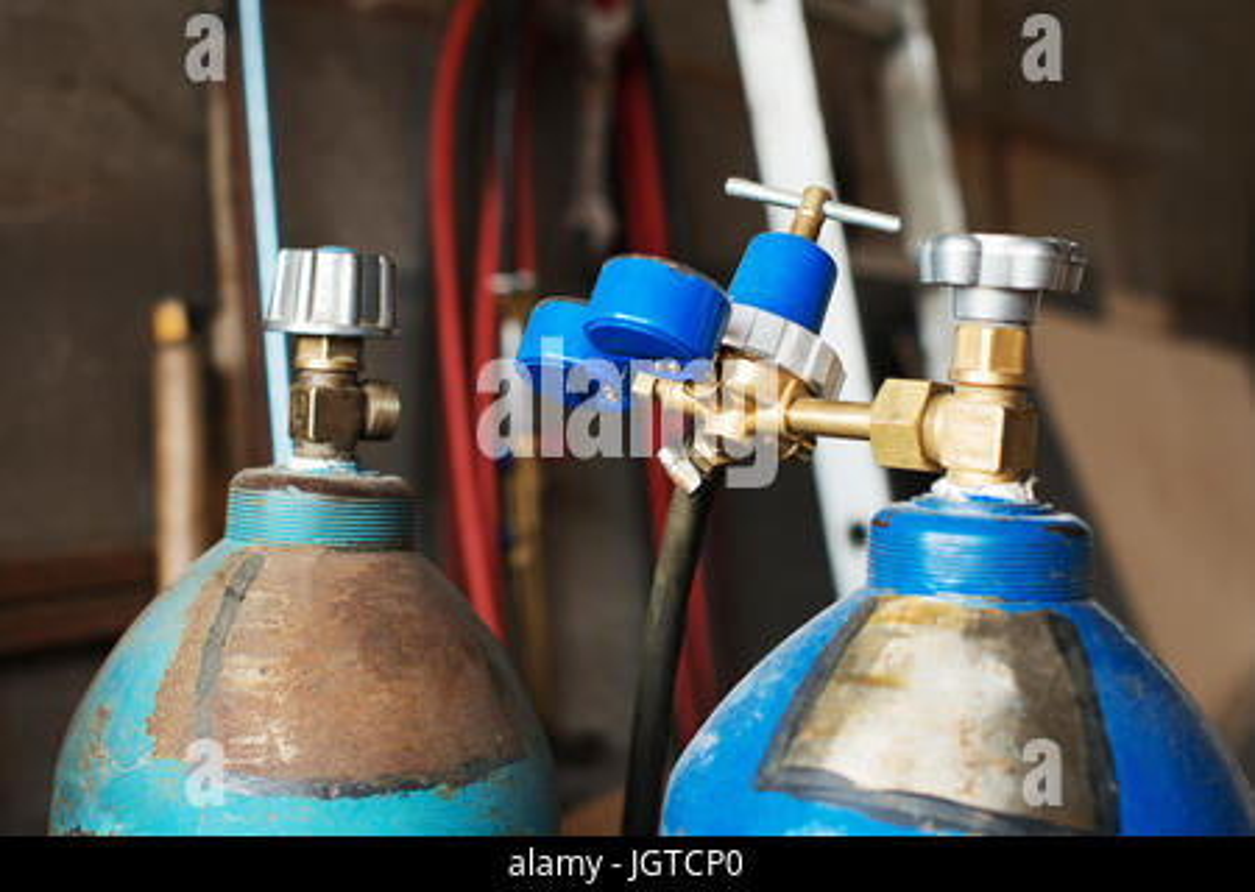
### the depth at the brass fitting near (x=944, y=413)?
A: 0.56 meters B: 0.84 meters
B

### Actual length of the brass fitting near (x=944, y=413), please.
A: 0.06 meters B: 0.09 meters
B

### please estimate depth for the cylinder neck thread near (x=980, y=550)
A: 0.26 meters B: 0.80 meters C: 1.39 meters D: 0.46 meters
B

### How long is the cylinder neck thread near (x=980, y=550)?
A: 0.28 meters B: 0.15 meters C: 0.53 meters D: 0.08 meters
D

